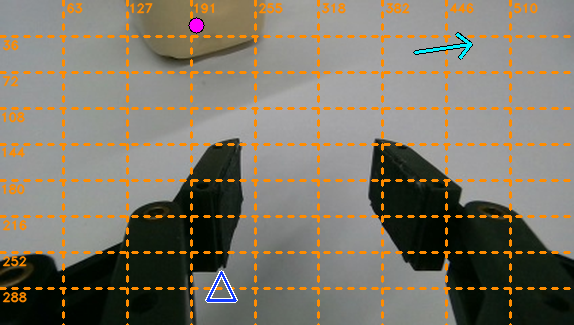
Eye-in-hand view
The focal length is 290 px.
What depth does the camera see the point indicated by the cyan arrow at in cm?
24.3 centimeters
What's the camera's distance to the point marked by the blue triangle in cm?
11.9 centimeters
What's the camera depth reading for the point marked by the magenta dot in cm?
17.7 centimeters
